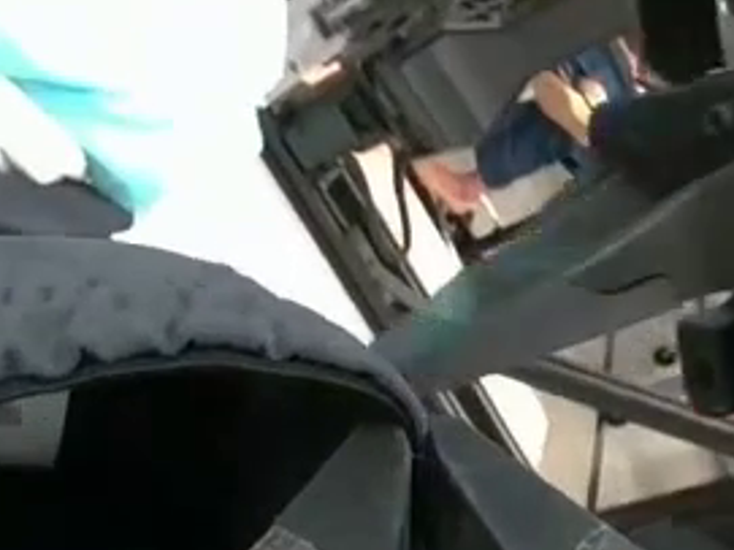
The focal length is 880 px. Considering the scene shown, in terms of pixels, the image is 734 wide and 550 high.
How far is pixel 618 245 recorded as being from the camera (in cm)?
16.3

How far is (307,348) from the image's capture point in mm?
102

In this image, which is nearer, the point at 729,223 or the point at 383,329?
the point at 729,223

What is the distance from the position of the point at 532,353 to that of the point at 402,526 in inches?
3.69

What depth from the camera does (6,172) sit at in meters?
0.37

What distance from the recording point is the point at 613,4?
504 mm

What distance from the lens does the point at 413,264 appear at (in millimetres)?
684

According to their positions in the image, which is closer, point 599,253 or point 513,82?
point 599,253

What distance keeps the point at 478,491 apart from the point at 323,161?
51.3 centimetres

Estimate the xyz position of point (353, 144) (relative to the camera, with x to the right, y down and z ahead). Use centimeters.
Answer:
(-1.0, -8.4, 57.4)

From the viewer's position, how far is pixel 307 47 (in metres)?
0.63

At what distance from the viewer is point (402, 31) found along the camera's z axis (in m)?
0.56

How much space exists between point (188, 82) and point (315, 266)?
21.9 centimetres

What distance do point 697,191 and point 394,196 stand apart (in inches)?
20.75

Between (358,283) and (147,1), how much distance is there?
280mm

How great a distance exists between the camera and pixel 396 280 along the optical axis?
0.64 metres

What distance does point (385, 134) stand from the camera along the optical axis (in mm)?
567

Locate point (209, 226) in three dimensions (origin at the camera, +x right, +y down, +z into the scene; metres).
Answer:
(-0.091, -0.028, 0.506)

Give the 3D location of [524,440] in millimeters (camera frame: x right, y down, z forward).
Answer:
(130, 138, 730)

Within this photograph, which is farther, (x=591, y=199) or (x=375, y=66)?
(x=375, y=66)
